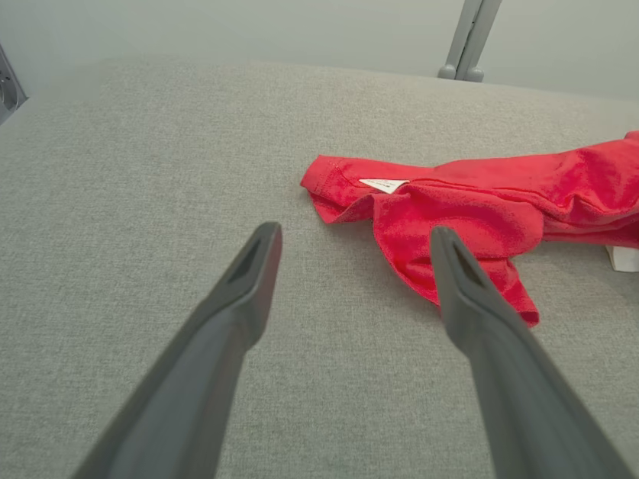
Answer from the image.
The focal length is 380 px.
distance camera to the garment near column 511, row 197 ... 23.6 cm
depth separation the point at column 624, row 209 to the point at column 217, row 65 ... 22.0 cm
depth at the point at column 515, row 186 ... 24.3 cm
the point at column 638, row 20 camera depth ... 73.1 cm
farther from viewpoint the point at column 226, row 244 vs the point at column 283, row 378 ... the point at column 226, row 244
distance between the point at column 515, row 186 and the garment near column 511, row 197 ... 1.3 cm
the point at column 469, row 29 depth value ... 76.6 cm
